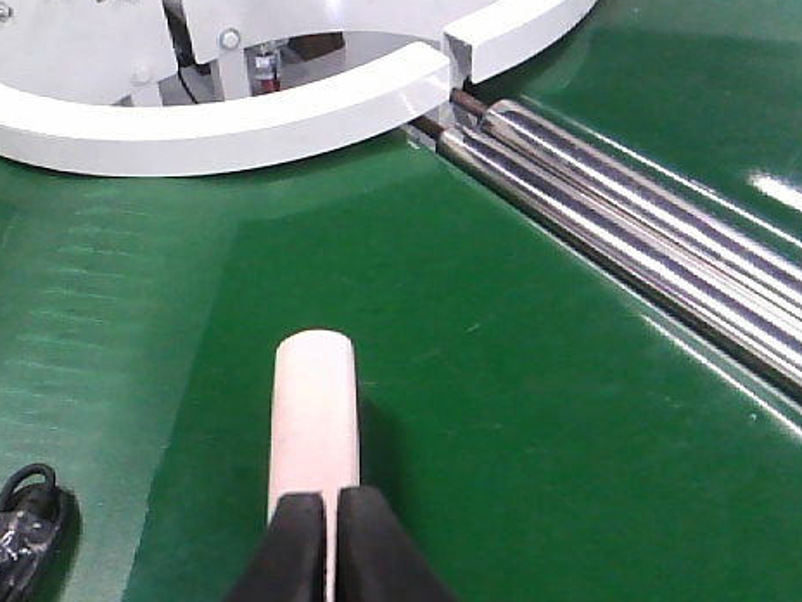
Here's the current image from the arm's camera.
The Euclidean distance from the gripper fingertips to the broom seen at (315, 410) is 10.1 in.
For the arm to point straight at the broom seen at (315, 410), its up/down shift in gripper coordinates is 3.7 in down.
